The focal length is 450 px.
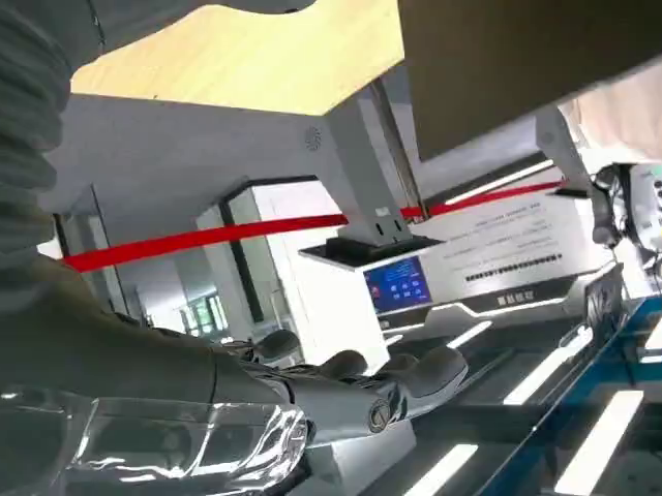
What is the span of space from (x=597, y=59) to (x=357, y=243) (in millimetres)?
1278

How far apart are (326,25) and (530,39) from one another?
309 mm

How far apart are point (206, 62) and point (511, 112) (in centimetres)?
39.0

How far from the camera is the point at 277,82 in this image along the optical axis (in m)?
0.635

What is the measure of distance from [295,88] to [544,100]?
0.474 metres

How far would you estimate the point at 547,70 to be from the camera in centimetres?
26.0

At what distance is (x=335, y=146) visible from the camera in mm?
1422

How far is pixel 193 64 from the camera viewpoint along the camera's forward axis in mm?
533

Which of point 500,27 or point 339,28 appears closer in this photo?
point 500,27

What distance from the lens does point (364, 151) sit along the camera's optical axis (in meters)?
1.478

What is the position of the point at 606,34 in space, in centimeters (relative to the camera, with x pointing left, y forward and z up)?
(-15.3, 23.9, 11.9)

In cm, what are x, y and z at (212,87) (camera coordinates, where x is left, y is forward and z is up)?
(15.5, 59.9, 21.2)

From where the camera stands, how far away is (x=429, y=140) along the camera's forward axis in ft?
1.030

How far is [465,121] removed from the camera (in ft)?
0.969

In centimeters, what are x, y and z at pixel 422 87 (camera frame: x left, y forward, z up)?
(-6.7, 32.3, 11.7)

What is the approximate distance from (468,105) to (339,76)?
0.423m

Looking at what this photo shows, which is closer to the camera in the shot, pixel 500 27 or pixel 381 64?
pixel 500 27

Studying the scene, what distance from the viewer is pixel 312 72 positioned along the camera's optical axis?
2.080 feet

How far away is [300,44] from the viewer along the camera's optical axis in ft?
1.794

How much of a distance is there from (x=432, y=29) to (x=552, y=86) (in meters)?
0.107
